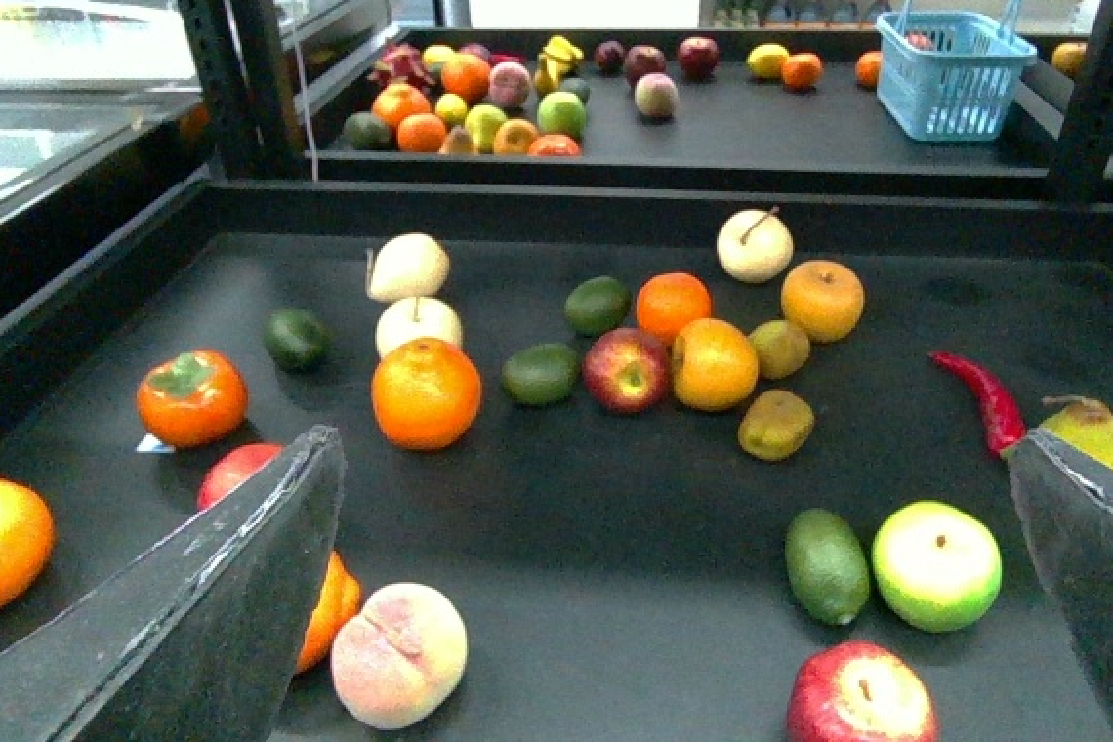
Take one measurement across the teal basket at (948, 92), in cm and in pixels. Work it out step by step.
Actual size ≈ 31.5 cm
Opposite edges: (883, 58), (1035, 58)
Size in the image = 1035 - 883 = 152 px
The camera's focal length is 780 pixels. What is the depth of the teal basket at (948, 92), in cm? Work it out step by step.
Depth = focal length * actual size / size in the image = 780 * 31.5 / 152 = 161.6 cm
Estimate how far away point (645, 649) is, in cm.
53.1
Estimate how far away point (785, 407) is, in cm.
68.9
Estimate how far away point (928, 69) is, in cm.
147.8
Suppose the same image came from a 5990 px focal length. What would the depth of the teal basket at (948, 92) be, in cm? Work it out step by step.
Depth = focal length * actual size / size in the image = 5990 * 31.5 / 152 = 1241.3 cm
